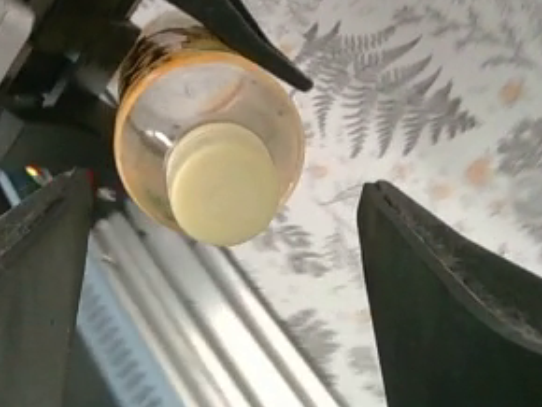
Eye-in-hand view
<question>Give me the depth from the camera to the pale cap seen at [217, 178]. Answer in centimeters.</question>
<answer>Around 19.3 centimeters.</answer>
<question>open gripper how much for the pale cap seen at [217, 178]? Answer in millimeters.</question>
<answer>Around 29 millimeters.</answer>
